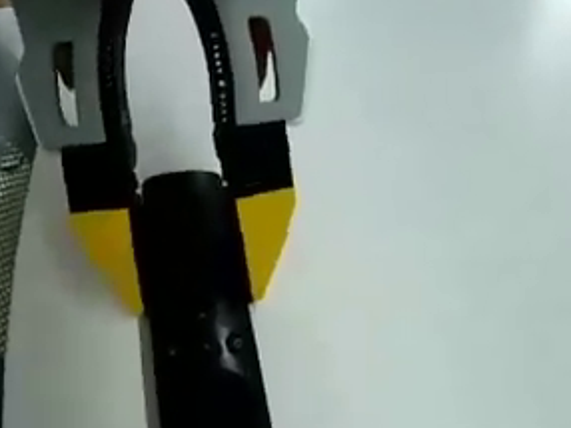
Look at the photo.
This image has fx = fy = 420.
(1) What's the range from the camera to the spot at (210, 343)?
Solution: Approx. 5.5in.
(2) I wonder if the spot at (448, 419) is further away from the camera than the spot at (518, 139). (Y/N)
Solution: N.
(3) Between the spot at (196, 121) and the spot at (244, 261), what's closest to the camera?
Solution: The spot at (244, 261).
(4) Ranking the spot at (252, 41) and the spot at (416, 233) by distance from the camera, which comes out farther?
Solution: The spot at (416, 233).
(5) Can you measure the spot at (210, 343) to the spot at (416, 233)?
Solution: Approx. 4.5in.
